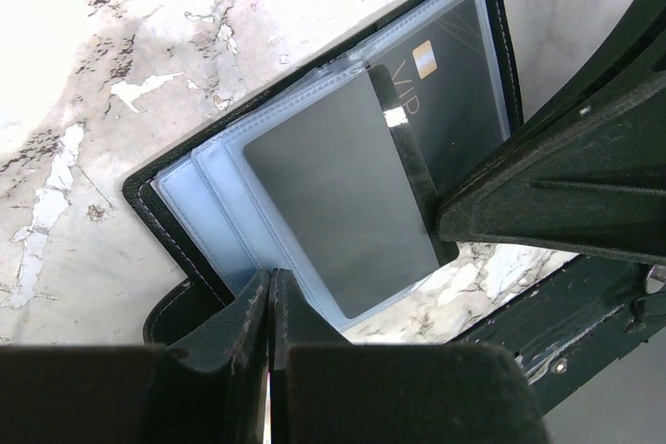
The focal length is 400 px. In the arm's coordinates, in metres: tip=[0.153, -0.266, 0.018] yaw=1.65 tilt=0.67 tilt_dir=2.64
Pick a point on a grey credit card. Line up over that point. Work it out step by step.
Grey credit card: at (323, 161)
Where the gripper would land: (265, 267)
Error right in the image ≈ 0.018 m
Error up in the image ≈ 0.042 m
Image right, in the arm's axes = (cos(yaw), sin(yaw)) = (cos(1.65), sin(1.65)) = (-0.079, 0.997)
Image up, in the arm's axes = (-sin(yaw), cos(yaw)) = (-0.997, -0.079)
Move = error right × image right + error up × image up = 0.018 × (-0.079, 0.997) + 0.042 × (-0.997, -0.079) = (-0.043, 0.015) m
Target = tip + move = (0.153, -0.266) + (-0.043, 0.015) = (0.110, -0.251) m
Distance to move = √((-0.043)² + 0.015²) = 0.046 m
Lined up to begin with (within 0.02 m)? 0.046 ≥ 0.02, so no
